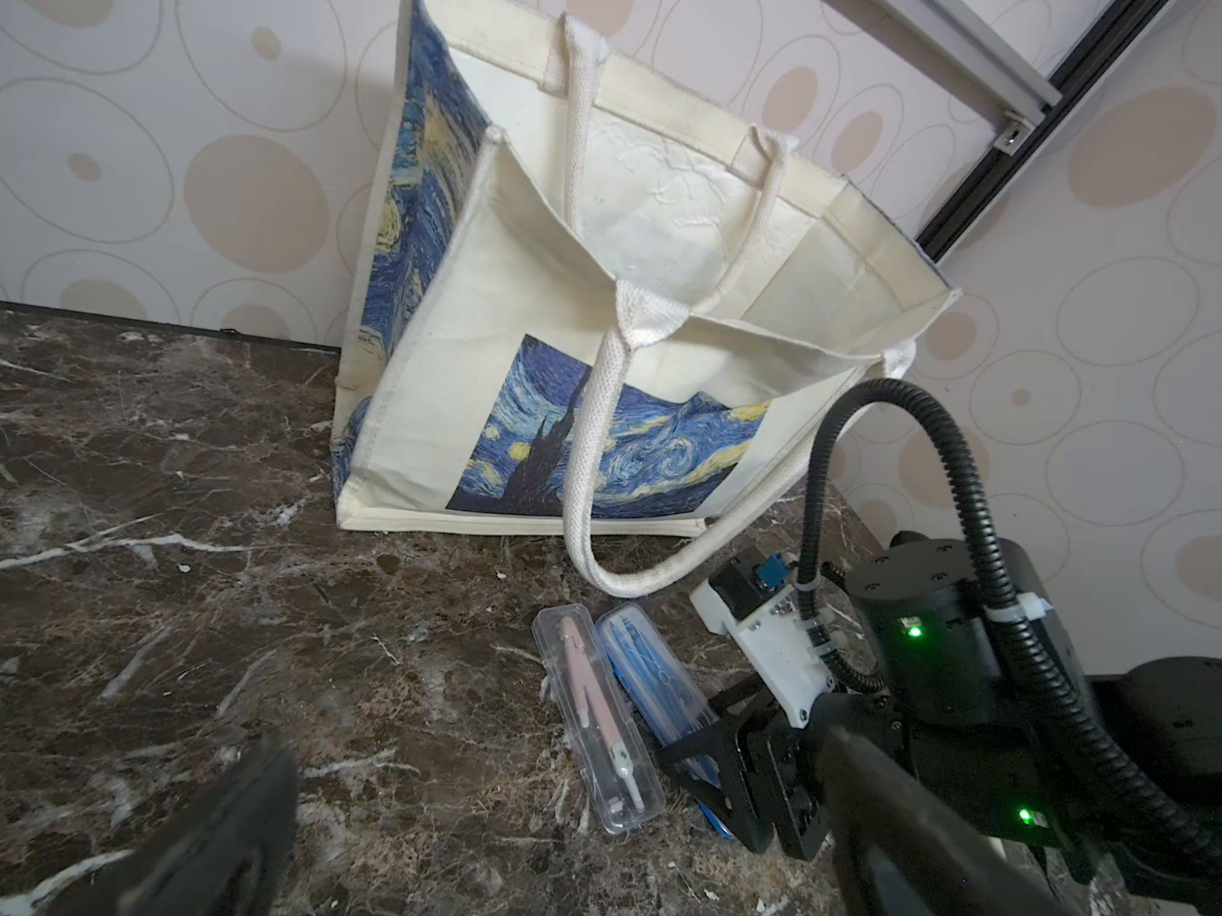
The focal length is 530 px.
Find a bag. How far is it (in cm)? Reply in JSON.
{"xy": [628, 288], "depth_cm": 20.8}
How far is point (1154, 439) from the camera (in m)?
0.528
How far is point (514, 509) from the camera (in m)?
0.374
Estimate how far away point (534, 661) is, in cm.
37.2
